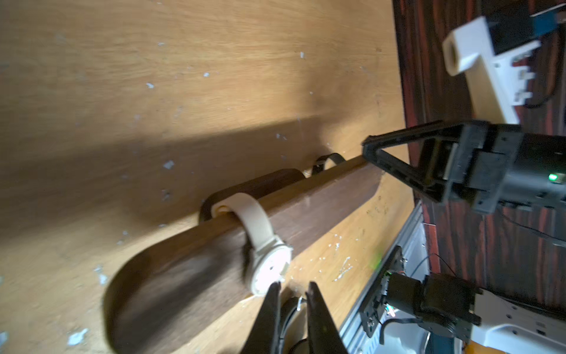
the pale rubber strap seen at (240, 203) forward separation from the fingertips along the gripper's pointing direction - 3.1 cm.
finger alignment to the pale rubber strap - Left by 2.7 cm and up by 2.7 cm.
